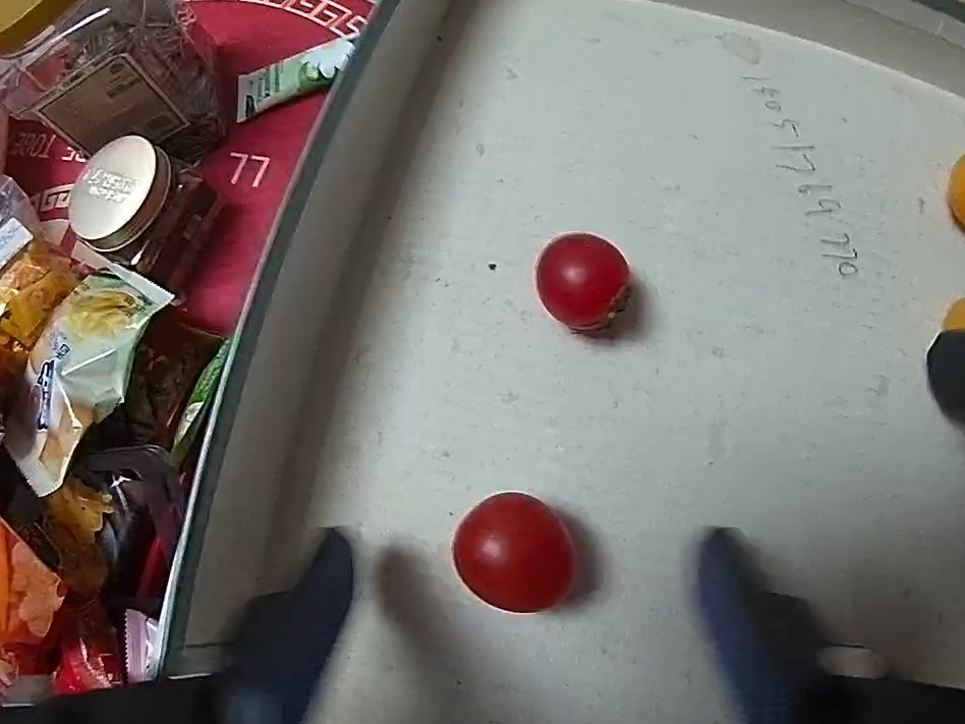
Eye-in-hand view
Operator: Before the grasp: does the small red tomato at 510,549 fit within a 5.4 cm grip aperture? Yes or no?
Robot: Yes.
